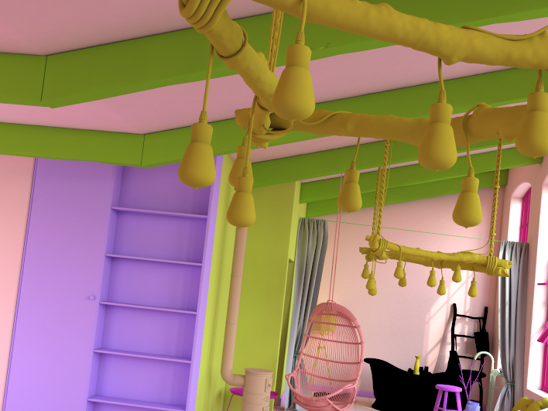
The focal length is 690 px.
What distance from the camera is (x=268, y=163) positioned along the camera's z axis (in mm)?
7946

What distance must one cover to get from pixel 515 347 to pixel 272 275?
3.70m

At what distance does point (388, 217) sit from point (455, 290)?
5.54 feet

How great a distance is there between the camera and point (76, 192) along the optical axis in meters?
6.82

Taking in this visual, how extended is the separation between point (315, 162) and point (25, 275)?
336 cm

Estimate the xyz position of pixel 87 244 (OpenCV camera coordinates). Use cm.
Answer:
(-183, 38, 675)

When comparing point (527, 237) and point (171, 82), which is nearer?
point (171, 82)

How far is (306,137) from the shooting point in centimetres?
593

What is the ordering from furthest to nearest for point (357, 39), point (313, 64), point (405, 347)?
point (405, 347), point (313, 64), point (357, 39)

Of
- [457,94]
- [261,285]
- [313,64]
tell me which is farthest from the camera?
[261,285]

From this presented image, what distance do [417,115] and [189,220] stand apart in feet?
8.27

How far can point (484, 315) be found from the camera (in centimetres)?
1153

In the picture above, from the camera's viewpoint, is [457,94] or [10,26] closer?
[10,26]

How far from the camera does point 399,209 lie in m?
11.9

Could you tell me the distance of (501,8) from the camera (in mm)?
3798

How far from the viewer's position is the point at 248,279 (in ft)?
28.8

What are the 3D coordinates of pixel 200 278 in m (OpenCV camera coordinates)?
(-0.74, 0.73, 6.86)

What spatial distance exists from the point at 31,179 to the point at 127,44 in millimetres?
3405

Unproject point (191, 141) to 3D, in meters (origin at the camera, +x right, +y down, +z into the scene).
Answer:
(-0.22, -0.17, 1.85)

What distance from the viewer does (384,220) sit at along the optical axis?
11946mm

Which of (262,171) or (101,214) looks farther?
(262,171)

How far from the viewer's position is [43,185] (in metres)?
6.86

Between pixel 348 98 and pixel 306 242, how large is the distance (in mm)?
4477
